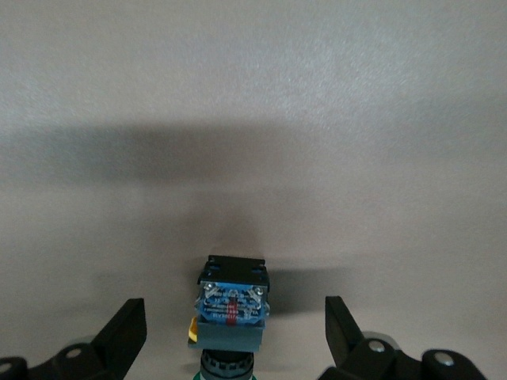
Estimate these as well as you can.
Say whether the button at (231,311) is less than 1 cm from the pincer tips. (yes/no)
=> No.
